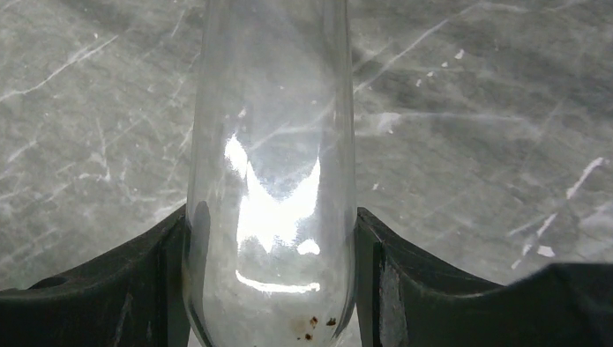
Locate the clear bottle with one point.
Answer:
(270, 136)

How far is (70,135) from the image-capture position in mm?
270

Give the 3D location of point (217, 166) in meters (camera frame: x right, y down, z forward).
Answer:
(-0.028, -0.002, 0.118)

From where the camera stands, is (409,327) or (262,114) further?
(262,114)

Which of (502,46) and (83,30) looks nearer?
(502,46)

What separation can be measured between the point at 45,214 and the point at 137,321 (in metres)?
0.245

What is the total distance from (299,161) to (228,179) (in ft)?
0.074

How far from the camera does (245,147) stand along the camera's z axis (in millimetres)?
118

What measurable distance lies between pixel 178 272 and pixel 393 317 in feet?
0.201

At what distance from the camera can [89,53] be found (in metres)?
0.272

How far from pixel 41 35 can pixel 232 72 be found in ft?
0.802

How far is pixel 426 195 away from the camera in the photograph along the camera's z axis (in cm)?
23.9

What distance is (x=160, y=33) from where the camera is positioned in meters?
0.266

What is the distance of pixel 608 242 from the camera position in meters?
0.226

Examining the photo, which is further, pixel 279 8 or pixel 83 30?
pixel 83 30

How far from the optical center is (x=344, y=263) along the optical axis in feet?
0.383

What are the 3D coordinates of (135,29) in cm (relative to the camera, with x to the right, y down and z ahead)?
(-12.3, -10.4, 26.8)

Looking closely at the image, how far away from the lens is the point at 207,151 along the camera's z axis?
12.1 centimetres
